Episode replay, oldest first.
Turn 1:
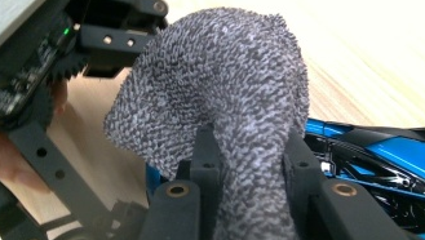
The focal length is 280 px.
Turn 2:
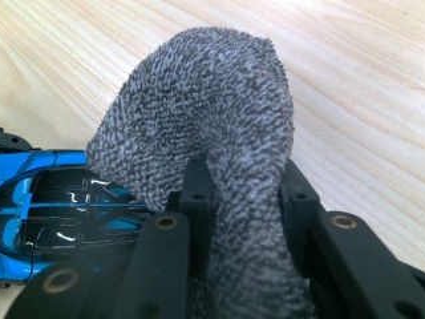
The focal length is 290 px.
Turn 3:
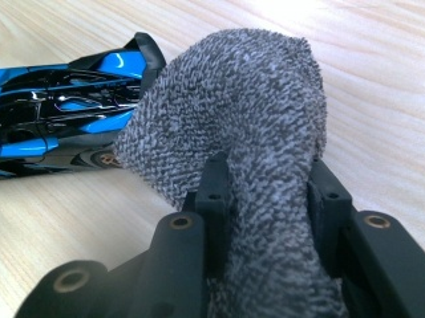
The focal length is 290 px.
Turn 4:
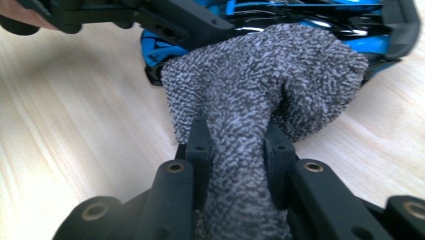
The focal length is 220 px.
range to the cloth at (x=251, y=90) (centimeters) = 7.3
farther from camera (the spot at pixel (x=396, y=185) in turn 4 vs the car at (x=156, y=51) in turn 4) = car at (x=156, y=51) in turn 4
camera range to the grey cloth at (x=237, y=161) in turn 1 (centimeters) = 7.1
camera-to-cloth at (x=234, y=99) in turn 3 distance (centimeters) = 8.3
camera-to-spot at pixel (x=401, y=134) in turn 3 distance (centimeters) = 14.2
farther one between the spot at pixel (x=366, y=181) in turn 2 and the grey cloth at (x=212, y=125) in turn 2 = spot at pixel (x=366, y=181) in turn 2
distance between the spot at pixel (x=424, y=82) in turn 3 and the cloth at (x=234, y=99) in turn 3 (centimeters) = 13.5
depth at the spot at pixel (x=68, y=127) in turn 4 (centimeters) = 14.4
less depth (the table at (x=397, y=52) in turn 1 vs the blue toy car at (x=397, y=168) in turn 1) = blue toy car
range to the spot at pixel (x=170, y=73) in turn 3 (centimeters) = 9.3
